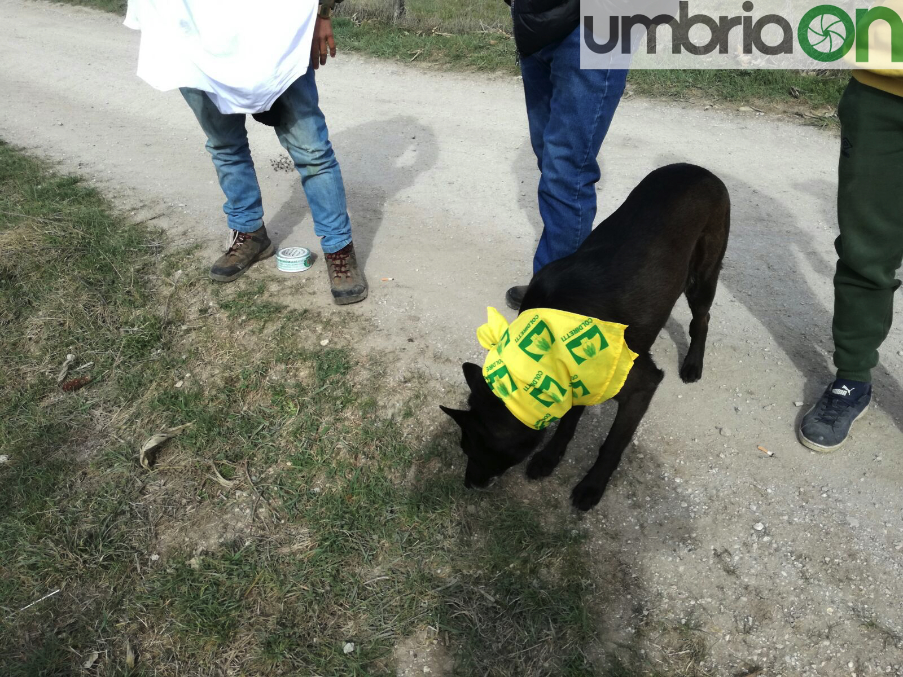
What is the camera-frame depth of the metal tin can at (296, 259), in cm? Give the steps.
Edges: (276, 259), (312, 259)
Real span across the line of sight: about 23.0 cm
Apparent span = 312 - 276 = 36 px
Focal length: about 640 px
Distance = focal length * real span / apparent span = 640 * 23.0 / 36 = 408.9 cm
